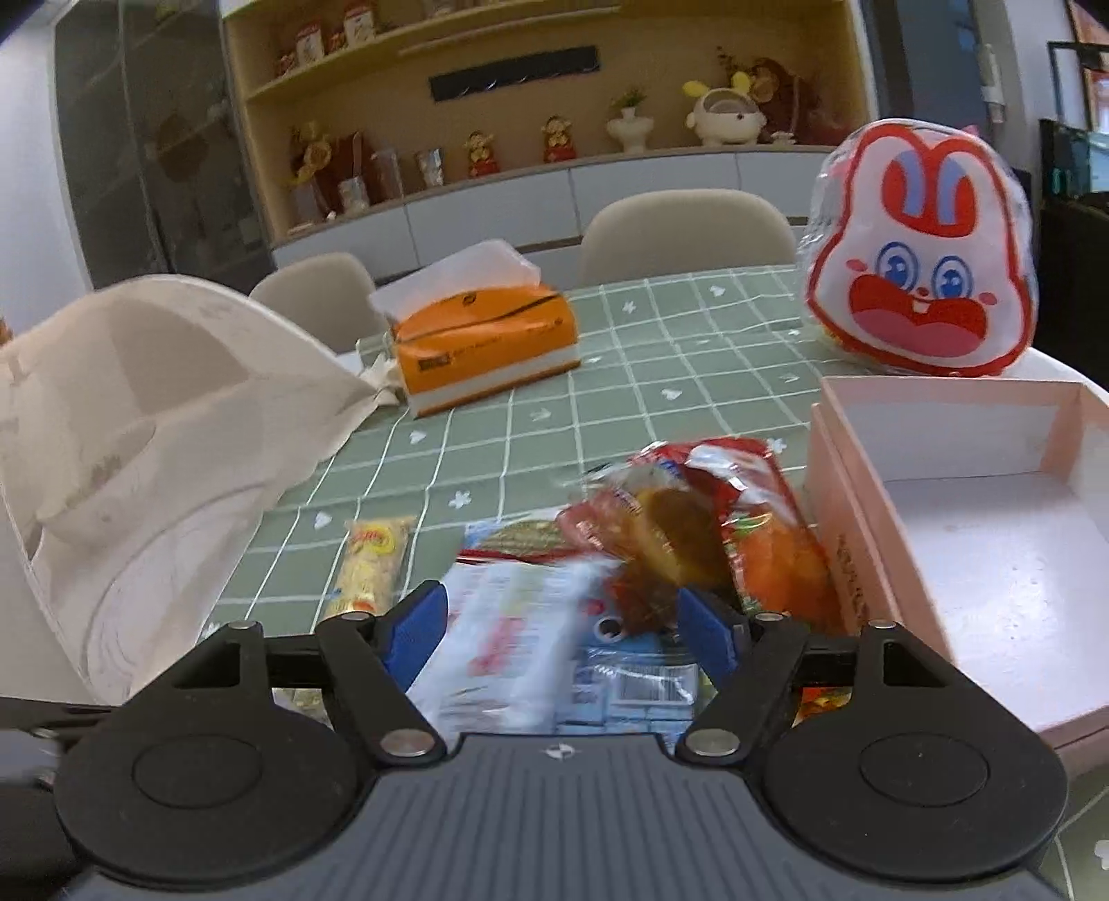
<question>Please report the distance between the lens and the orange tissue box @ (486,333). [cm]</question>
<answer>The depth is 41.3cm.</answer>
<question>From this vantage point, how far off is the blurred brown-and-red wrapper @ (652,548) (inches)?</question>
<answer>About 7.7in.</answer>
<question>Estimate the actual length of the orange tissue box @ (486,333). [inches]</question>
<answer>Approximately 6.0in.</answer>
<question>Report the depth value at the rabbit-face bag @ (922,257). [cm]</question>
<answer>I'd say 29.6cm.</answer>
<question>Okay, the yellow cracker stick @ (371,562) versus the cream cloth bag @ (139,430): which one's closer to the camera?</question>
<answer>That's the yellow cracker stick.</answer>
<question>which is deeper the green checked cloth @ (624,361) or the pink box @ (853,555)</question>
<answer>The green checked cloth lies farther out.</answer>
